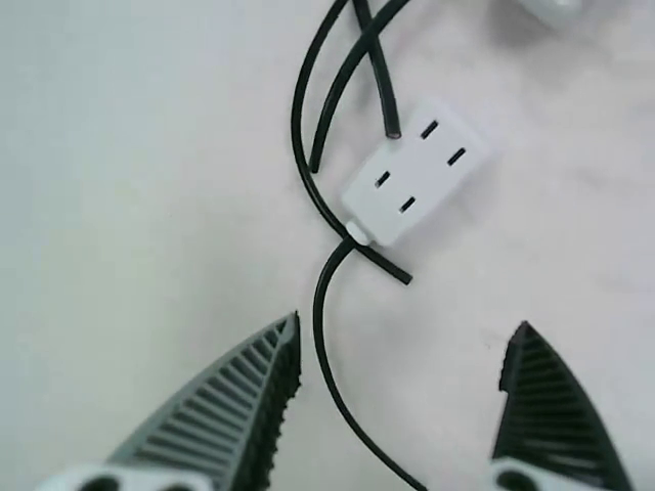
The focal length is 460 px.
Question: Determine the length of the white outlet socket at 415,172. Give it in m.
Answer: 0.052 m

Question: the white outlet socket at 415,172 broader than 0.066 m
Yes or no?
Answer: no

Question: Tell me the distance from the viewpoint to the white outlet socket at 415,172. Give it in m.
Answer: 0.160 m

